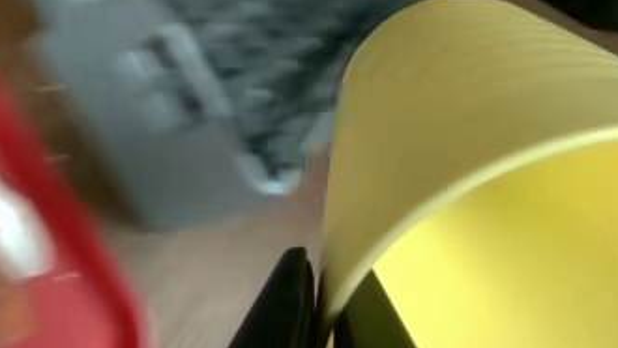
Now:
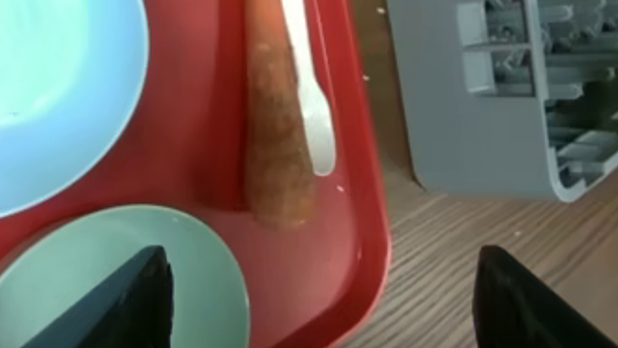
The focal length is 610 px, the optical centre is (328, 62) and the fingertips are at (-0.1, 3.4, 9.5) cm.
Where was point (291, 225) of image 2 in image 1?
[6, 347]
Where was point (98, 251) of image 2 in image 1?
out of view
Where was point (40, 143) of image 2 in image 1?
out of view
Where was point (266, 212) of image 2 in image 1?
out of view
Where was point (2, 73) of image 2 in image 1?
out of view
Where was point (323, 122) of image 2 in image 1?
[17, 223]
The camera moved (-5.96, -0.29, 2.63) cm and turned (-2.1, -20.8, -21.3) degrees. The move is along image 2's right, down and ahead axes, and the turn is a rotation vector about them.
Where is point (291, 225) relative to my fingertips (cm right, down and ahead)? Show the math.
Same point in image 1: (6, 347)
Lens distortion: small
Without the rotation = (6, 347) rotated by (2.1, 20.8, 21.3) degrees = (187, 207)
Parallax in x = 187 - 291 = -104 px
Pixels from centre = 187 - 328 = -141 px
Depth = (focal length * move right - pixels from centre * move ahead) / parallax = (610 * (-5.96) - (-141) * 2.63) / (-104) = (-3635.6 - (-370.83)) / (-104) = -3264.77 / (-104) = 31.4 cm
Right of the camera = (x - centre x) * depth / focal length = (291 - 328) * 31.4 / 610 = -1.9 cm
Down from the camera = (y - centre y) * depth / focal length = (225 - 62) * 31.4 / 610 = 8.4 cm
Offset = (right, down, depth) - fingertips = (-1.9, 8.4, 31.4) - (-0.1, 3.4, 9.5) = (-1.8, 5.0, 21.9) cm
Between the fingers? no
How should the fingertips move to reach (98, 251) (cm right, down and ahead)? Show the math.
Same point in image 1: out of view, so can't triangulate
Depth by eye ≈ 26.1 cm
Right of the camera = (x - centre x) * depth / focal length = (98 - 328) * 26.1 / 610 = -9.8 cm
Down from the camera = (y - centre y) * depth / focal length = (251 - 62) * 26.1 / 610 = 8.1 cm
Offset = (right, down, depth) - fingertips = (-9.8, 8.1, 26.1) - (-0.1, 3.4, 9.5) = (-9.7, 4.7, 16.6) cm
Between the fingers? no
